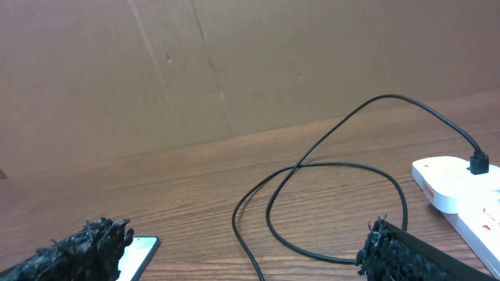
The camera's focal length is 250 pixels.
Am I, at my fingertips, closer than 21 in to the plug?
yes
Find: distance between gripper tips and the white adapter. I need it in inches. Reply in plain English.
10.5 in, roughly.
